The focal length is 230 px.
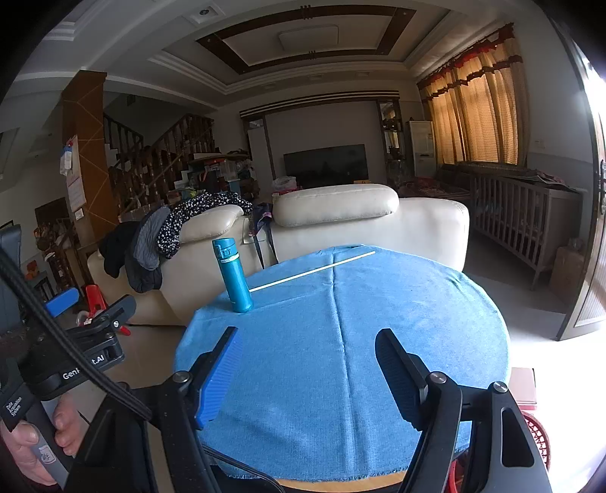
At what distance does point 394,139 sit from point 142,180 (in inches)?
184.60

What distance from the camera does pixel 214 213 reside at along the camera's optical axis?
103.7cm

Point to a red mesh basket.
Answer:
(534, 435)

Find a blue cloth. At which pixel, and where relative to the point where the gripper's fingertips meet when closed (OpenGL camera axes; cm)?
(360, 341), offset (11.9, -13.2, -36.9)

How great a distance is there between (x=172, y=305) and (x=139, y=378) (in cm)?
62.1

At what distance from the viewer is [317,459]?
266mm

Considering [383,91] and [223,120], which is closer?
[383,91]

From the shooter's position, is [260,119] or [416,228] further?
[260,119]

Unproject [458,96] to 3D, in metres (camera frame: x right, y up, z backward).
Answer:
(2.366, 2.665, -2.304)

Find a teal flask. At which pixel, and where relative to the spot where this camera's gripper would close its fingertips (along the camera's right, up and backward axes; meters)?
[234, 274], offset (-0.207, 0.014, -0.504)

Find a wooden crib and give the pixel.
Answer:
[522,224]

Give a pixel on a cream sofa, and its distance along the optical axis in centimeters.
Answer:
(341, 224), 96.0 centimeters

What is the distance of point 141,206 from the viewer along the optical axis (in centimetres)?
233.8

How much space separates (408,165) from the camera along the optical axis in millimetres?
4221

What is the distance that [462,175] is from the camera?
8.824 ft

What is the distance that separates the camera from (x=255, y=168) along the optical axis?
4646 millimetres

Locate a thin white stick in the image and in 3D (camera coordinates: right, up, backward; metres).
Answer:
[314, 270], at (0.025, -0.015, -0.851)

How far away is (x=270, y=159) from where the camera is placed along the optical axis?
458.7 centimetres

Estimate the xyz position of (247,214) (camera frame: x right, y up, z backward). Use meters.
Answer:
(-0.309, 0.269, -1.150)

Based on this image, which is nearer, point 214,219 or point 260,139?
point 214,219

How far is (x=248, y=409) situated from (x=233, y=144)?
531.8 centimetres

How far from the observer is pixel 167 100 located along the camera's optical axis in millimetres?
2726

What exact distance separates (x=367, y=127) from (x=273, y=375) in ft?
16.625
